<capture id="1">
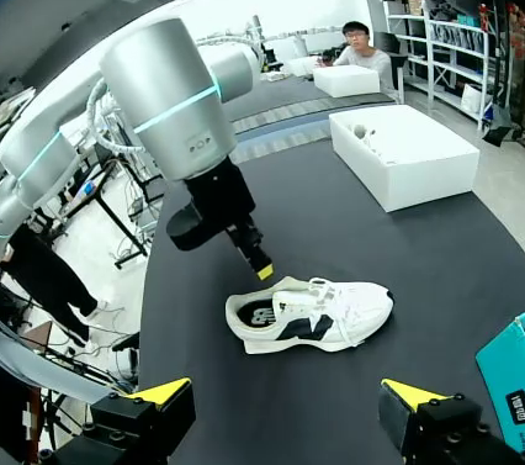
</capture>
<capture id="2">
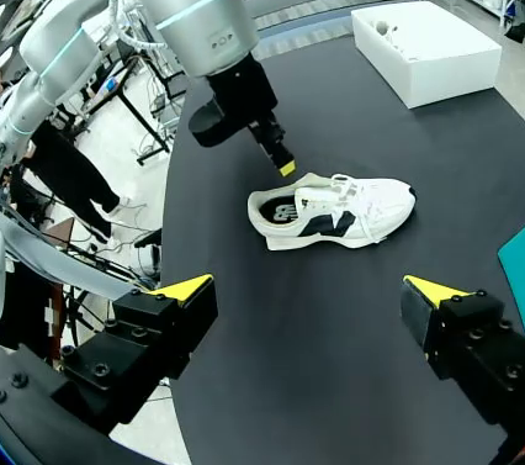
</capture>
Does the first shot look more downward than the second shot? No.
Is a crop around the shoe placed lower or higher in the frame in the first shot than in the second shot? Lower.
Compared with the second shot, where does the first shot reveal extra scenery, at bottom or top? Top.
